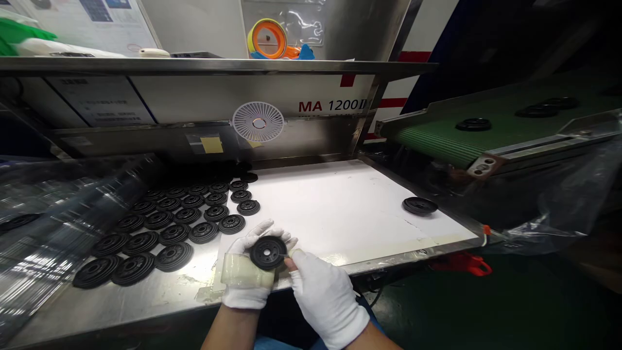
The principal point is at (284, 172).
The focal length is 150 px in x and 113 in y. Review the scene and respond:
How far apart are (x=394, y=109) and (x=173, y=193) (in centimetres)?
109.7

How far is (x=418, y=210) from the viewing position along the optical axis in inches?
15.52

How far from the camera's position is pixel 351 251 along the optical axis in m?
0.31

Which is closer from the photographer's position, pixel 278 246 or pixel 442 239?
pixel 278 246

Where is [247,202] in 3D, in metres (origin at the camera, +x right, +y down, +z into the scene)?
(-0.104, 0.110, 0.428)

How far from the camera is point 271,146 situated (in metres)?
0.65

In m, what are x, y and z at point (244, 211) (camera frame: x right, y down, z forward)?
(-0.108, 0.137, 0.410)

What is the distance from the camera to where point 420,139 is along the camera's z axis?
43.9 centimetres

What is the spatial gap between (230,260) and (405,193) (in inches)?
20.64

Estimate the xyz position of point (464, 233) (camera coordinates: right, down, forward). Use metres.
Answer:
(0.414, 0.184, 0.350)

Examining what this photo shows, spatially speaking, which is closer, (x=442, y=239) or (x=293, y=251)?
(x=293, y=251)

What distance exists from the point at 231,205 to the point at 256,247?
210 millimetres

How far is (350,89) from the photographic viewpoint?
0.62 meters

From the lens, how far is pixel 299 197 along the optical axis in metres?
0.46

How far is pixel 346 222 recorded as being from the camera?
37.7 cm

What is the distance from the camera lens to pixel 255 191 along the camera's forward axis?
499 millimetres

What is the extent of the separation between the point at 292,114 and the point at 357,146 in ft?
1.19

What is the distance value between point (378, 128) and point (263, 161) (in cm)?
53.0

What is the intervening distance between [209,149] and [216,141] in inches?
2.25

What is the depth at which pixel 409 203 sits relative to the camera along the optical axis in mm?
413
